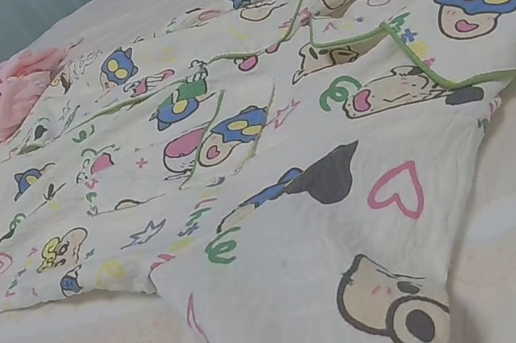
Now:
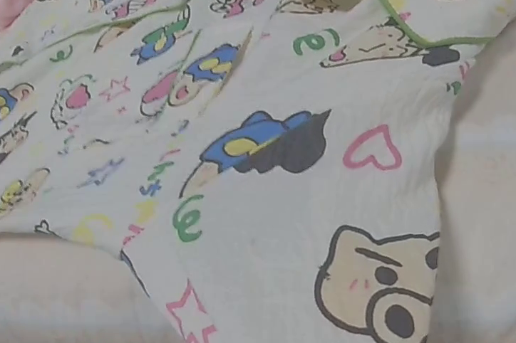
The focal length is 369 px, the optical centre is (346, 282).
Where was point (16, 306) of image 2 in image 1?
out of view
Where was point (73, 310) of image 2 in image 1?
out of view
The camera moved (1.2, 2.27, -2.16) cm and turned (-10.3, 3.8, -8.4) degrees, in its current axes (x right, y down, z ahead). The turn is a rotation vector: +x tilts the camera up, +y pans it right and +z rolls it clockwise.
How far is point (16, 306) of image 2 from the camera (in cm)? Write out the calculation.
In image 1: out of view, so can't triangulate
Estimated depth ≈ 17.5 cm
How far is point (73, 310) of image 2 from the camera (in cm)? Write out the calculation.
In image 1: out of view, so can't triangulate
Estimated depth ≈ 16.6 cm
